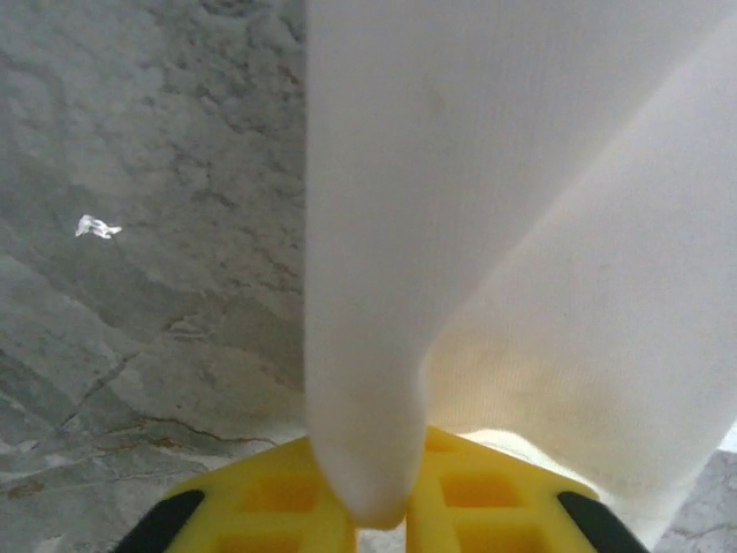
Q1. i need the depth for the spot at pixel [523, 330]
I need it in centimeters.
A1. 9.6 cm

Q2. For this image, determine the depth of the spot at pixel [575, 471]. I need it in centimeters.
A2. 12.1 cm

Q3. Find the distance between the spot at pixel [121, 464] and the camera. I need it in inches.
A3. 3.6 in

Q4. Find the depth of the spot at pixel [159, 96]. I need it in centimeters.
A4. 6.6 cm

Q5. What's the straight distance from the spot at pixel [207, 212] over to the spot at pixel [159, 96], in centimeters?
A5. 1.9 cm

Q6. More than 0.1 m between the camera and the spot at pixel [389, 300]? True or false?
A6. false

